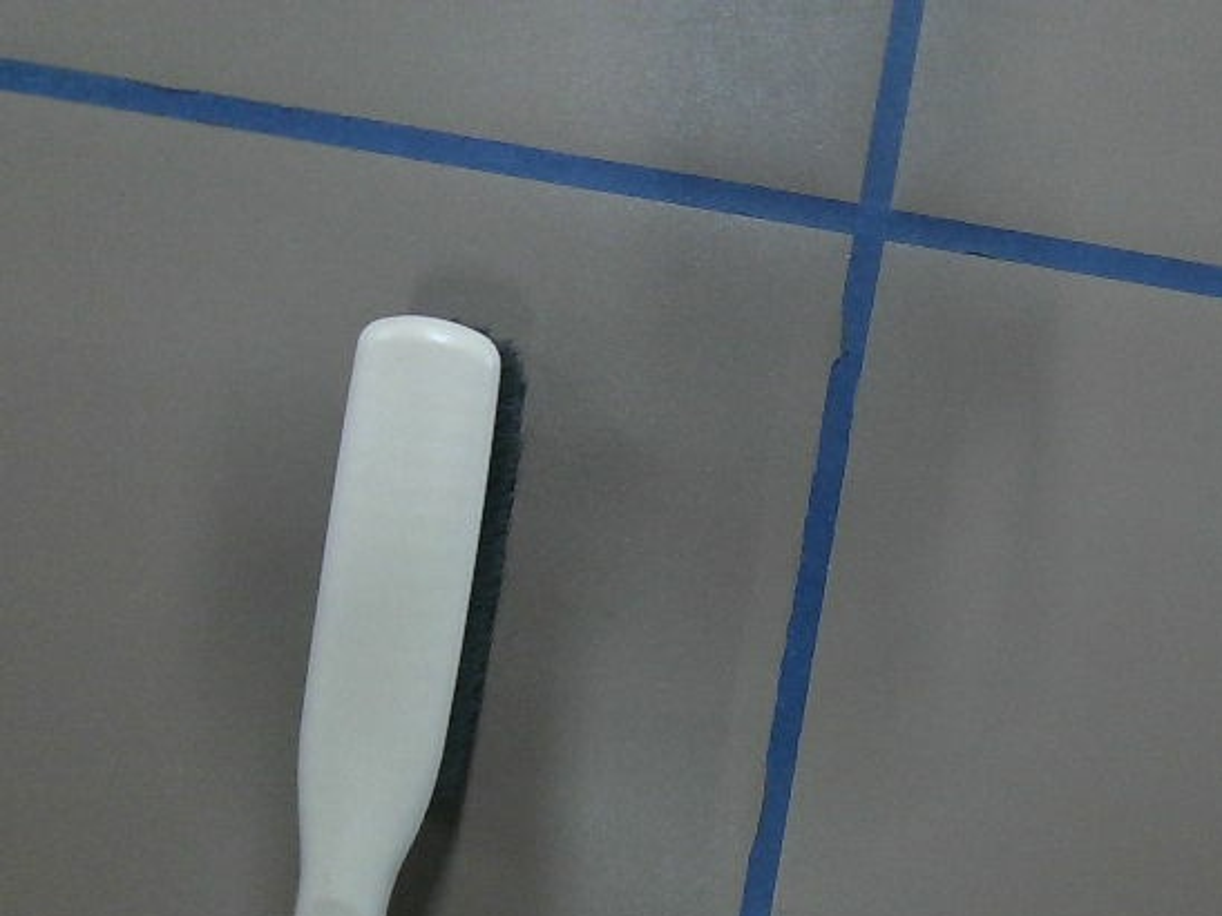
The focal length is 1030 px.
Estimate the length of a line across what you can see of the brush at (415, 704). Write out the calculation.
Physical size ~ 5.5 cm
Edges: (306, 688), (477, 713)
Size in pixels = sqrt((477 - 306)**2 + (713 - 688)**2) = 173 px
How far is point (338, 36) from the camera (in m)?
0.33
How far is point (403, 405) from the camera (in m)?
0.29
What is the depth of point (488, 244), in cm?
32.8
